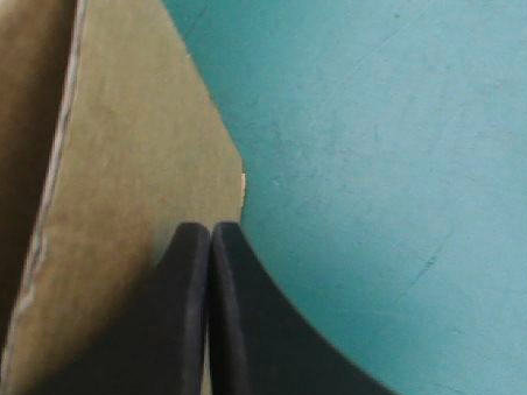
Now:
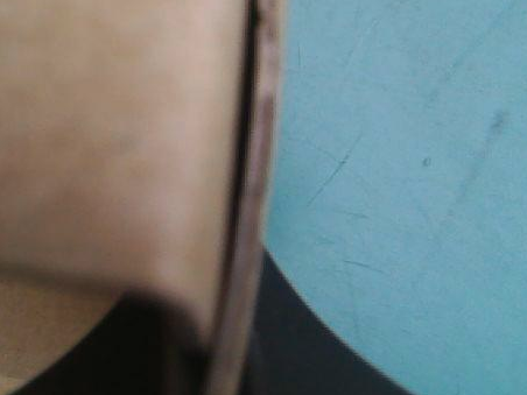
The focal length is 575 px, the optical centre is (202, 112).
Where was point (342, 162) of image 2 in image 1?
[428, 263]
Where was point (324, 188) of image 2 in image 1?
[407, 292]
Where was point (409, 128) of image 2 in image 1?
[510, 229]
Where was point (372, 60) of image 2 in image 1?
[462, 148]
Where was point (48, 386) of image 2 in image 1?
on the gripper
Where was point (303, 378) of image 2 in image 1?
on the gripper
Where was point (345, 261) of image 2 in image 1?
[434, 385]
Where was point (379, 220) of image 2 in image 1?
[476, 338]
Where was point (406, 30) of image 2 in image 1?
[501, 117]
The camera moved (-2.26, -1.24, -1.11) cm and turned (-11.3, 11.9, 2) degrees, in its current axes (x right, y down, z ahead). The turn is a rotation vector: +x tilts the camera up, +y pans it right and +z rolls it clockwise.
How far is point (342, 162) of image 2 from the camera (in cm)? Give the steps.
Same point in image 1: (428, 263)
Lens distortion: small
Corrected for the turn = (428, 263) rotated by (11.3, -11.9, -2) degrees = (297, 136)
Disparity in x = 297 - 342 = -45 px
Pixels from centre = 297 - 202 = 95 px
Depth = (focal length * move right - pixels from centre * move ahead) / disparity = (575 * (-2.26) - 95 * (-1.11)) / (-45) = (-1299.5 - (-105.45)) / (-45) = -1194.05 / (-45) = 26.5 cm
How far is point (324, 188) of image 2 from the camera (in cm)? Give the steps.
Same point in image 1: (407, 292)
Lens distortion: small
Corrected for the turn = (407, 292) rotated by (11.3, -11.9, -2) degrees = (278, 163)
Disparity in x = 278 - 324 = -46 px
Pixels from centre = 278 - 202 = 76 px
Depth = (focal length * move right - pixels from centre * move ahead) / disparity = (575 * (-2.26) - 76 * (-1.11)) / (-46) = (-1299.5 - (-84.36)) / (-46) = -1215.14 / (-46) = 26.4 cm
